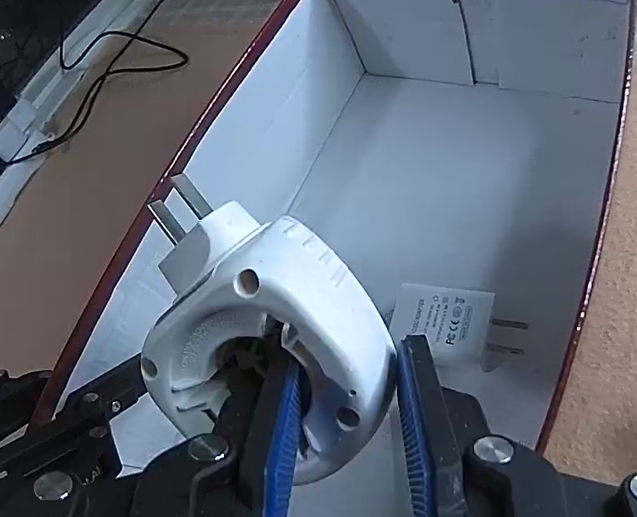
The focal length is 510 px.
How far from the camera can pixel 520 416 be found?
222 mm

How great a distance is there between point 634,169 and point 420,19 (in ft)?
0.519

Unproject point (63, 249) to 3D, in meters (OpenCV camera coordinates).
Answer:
(-0.219, -0.005, 0.405)

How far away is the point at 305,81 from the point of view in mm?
307

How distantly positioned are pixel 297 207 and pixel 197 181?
8.9 centimetres

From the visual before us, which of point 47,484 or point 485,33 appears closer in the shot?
point 47,484

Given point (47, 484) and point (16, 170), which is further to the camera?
point (16, 170)

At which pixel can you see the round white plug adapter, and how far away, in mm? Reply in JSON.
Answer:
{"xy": [263, 349], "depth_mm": 117}

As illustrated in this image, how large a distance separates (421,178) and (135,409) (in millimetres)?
209

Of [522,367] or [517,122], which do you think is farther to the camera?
[517,122]

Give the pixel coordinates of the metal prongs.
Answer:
(192, 197)

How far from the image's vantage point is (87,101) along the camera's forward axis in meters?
0.510

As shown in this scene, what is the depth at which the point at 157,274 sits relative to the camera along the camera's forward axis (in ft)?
0.802

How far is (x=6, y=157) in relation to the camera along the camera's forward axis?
46.4 centimetres

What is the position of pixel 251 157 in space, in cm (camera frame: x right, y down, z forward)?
(-3.8, -5.6, 28.4)

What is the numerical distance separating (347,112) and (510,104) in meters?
0.112

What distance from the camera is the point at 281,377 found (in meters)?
0.105

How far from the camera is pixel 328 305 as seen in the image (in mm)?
109

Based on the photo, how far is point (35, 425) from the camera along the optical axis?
7.88 inches
